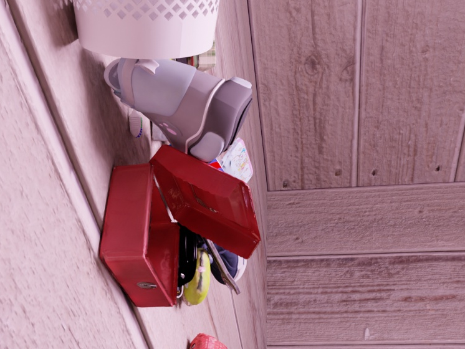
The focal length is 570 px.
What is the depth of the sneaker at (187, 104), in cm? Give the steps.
Opposite edges: (104, 72), (241, 127)
Physical span across the line of sight ≈ 17.8 cm
Span in the image = √((241 - 104)² + (127 - 72)²) = 148 px
Distance = focal length · physical span / span in the image = 570 · 17.8 / 148 = 68.6 cm
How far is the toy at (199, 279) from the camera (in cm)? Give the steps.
Opposite edges: (207, 253), (187, 305)
Physical span across the line of sight ≈ 9.3 cm
Span in the image = √((207 - 187)² + (305 - 253)²) = 56 px
Distance = focal length · physical span / span in the image = 570 · 9.3 / 56 = 94.7 cm
